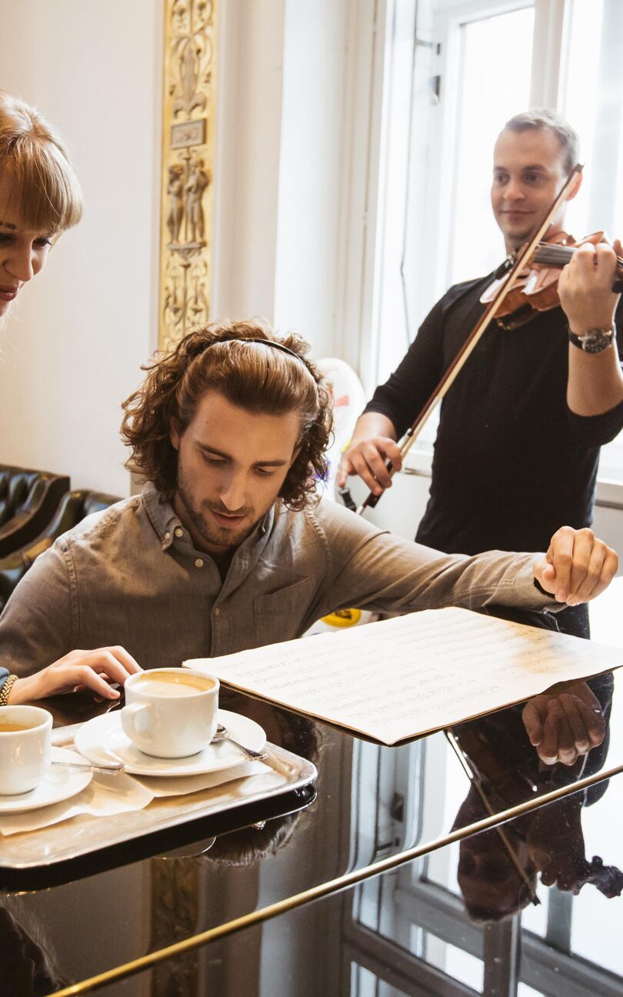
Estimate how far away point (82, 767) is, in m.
0.84
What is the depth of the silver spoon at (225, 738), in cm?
90.0
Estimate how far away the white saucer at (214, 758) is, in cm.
89.6
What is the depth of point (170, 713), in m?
0.87
